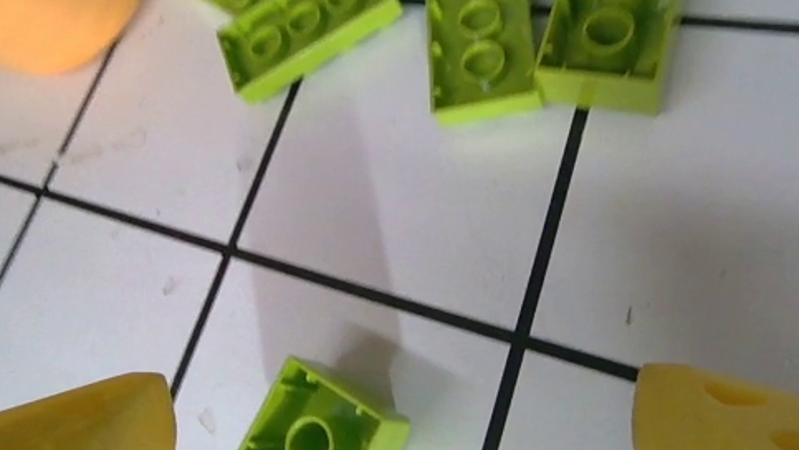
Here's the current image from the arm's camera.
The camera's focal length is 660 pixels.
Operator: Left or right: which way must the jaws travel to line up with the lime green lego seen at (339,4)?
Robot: Left.
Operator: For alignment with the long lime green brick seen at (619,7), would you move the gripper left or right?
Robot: My answer: right.
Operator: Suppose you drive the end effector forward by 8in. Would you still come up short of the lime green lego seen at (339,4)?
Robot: no
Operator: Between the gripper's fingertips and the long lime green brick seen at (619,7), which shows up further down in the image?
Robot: The gripper's fingertips are further down in the image.
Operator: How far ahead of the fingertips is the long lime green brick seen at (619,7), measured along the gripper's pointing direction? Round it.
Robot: The long lime green brick seen at (619,7) is 11cm ahead.
